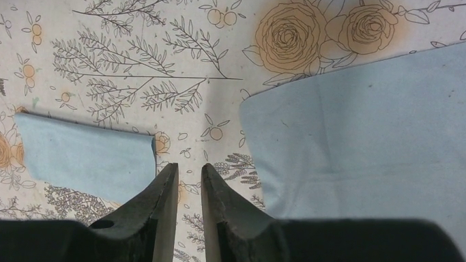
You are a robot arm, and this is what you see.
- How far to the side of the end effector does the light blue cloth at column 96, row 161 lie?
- Left: 3.1 inches
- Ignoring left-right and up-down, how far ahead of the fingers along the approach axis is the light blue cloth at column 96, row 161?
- Approximately 2.4 inches
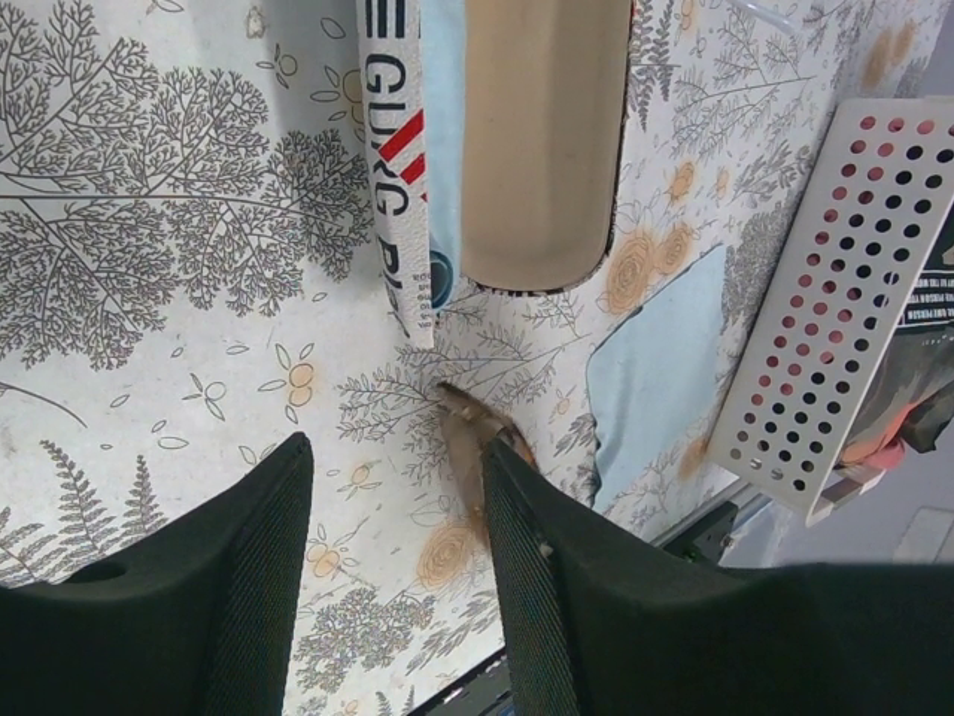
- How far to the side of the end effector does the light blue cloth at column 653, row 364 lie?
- Right: 5.9 inches
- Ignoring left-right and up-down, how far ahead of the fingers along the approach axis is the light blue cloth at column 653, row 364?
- Approximately 6.6 inches
